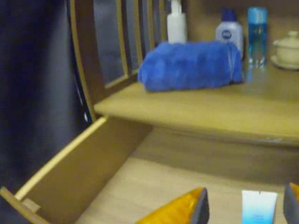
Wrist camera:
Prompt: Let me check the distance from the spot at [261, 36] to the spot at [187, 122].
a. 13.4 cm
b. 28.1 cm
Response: b. 28.1 cm

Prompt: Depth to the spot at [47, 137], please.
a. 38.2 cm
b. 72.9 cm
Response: b. 72.9 cm

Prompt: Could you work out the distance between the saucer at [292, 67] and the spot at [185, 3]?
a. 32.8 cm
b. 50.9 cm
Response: a. 32.8 cm

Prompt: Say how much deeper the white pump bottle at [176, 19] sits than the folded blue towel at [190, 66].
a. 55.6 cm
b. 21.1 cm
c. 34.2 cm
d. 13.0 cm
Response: d. 13.0 cm

